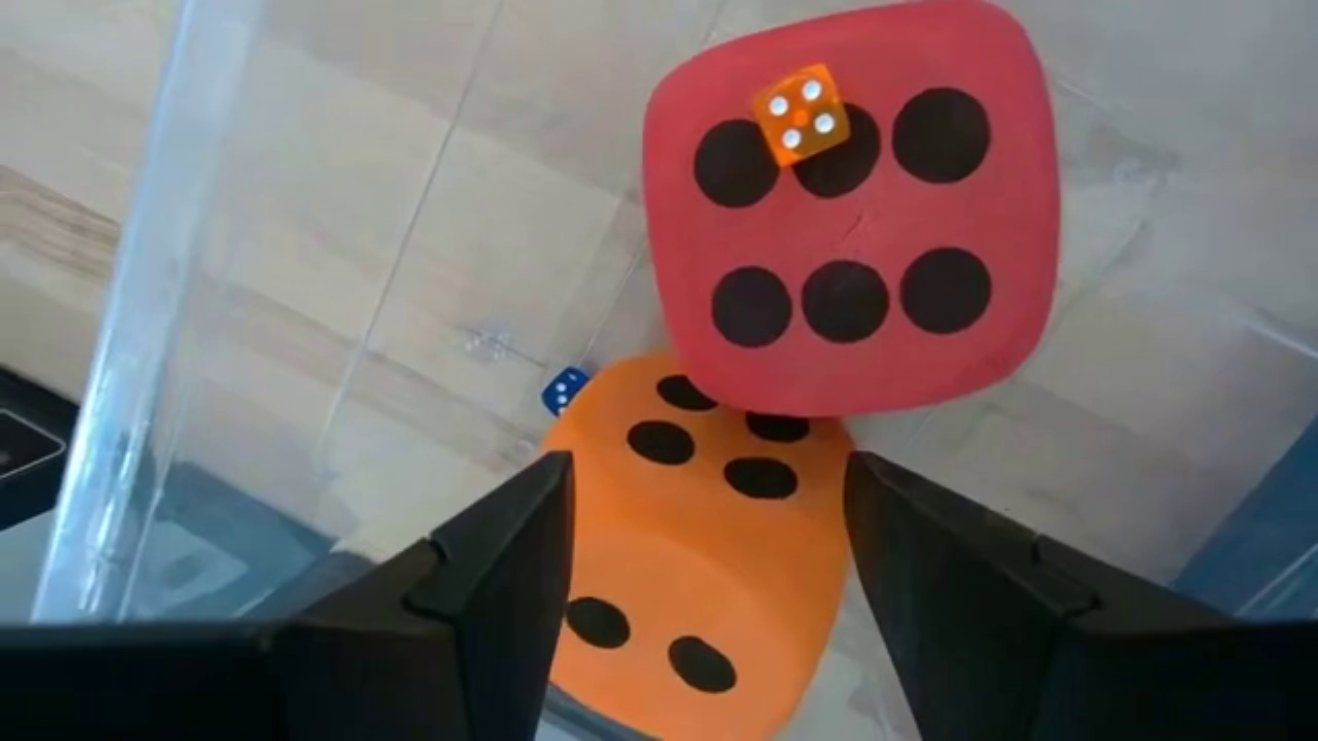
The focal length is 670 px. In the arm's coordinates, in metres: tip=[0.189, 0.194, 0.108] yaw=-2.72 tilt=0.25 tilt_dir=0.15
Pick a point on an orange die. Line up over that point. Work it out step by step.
Orange die: pixel (701, 546)
Spot straight below the gripper: (749, 399)
Error right in the image ≈ -0.007 m
Error up in the image ≈ -0.028 m
Image right, in the arm's axes = (cos(yaw), sin(yaw)) = (cos(-2.72), sin(-2.72)) = (-0.912, -0.409)
Image up, in the arm's axes = (-sin(yaw), cos(yaw)) = (0.409, -0.912)
Move = error right · image right + error up · image up = -0.007 · (-0.912, -0.409) + (-0.028) · (0.409, -0.912) = (-0.005, 0.028) m
Goal = tip + move = (0.189, 0.194) + (-0.005, 0.028) = (0.184, 0.222) m
Distance to move = √((-0.005)² + 0.028²) = 0.028 m
Already lined up (within 0.02 m)? 0.028 ≥ 0.02, so no
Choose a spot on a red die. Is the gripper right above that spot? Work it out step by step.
Red die: pixel (849, 206)
Spot straight below the gripper: (749, 399)
Error right in the image ≈ 0.018 m
Error up in the image ≈ 0.041 m
Image right, in the arm's axes = (cos(yaw), sin(yaw)) = (cos(-2.72), sin(-2.72)) = (-0.912, -0.409)
Image up, in the arm's axes = (-sin(yaw), cos(yaw)) = (0.409, -0.912)
Move = error right · image right + error up · image up = 0.018 · (-0.912, -0.409) + 0.041 · (0.409, -0.912) = (0.000, -0.045) m
Goal = tip + move = (0.189, 0.194) + (0.000, -0.045) = (0.189, 0.149) m
Distance to move = √(0.000² + (-0.045)²) = 0.045 m
Lined up (within 0.02 m)? 0.045 ≥ 0.02, so no
